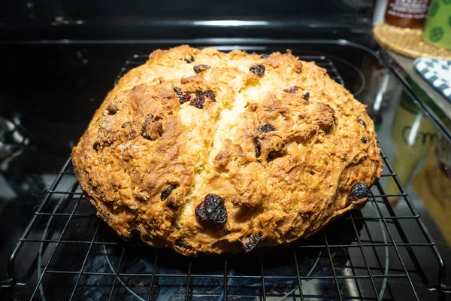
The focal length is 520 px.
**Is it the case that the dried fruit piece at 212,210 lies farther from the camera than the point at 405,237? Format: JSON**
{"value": false}

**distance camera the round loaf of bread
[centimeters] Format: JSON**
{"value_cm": 36.3}

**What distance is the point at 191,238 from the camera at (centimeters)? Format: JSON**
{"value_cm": 36.3}

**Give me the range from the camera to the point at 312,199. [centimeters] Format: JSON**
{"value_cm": 36.1}

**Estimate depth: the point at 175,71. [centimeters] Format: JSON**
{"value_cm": 44.3}

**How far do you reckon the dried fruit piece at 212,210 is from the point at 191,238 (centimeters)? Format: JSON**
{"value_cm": 2.9}

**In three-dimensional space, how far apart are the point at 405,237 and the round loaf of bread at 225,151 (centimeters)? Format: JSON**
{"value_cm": 16.5}

